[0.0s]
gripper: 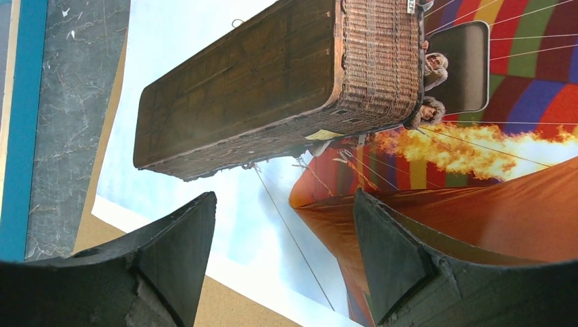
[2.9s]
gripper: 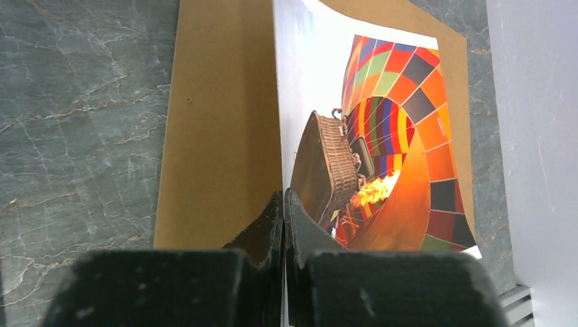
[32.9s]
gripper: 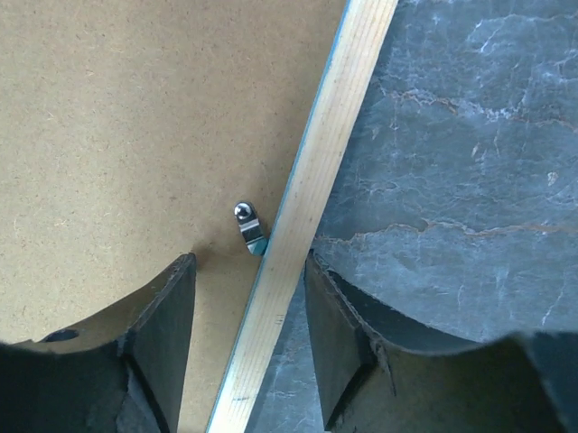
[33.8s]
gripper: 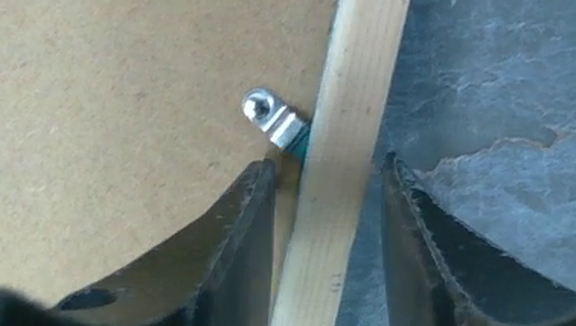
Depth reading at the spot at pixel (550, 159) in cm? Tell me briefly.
The depth is 16.1 cm.

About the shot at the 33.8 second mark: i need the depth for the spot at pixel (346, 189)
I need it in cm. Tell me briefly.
It's about 15.8 cm away.

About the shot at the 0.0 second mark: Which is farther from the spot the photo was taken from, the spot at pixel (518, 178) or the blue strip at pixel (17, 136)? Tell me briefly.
The blue strip at pixel (17, 136) is farther.

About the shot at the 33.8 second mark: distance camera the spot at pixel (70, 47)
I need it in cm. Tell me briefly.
I'd estimate 15.3 cm.

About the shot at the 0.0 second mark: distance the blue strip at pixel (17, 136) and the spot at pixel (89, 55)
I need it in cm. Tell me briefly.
The distance is about 10.1 cm.

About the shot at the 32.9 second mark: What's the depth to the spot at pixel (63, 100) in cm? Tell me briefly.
That's 13.8 cm.

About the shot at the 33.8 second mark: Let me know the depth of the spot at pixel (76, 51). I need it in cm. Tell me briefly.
Depth: 15.4 cm.

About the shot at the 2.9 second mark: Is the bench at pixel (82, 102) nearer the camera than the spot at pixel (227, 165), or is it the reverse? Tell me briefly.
It's the bench at pixel (82, 102).

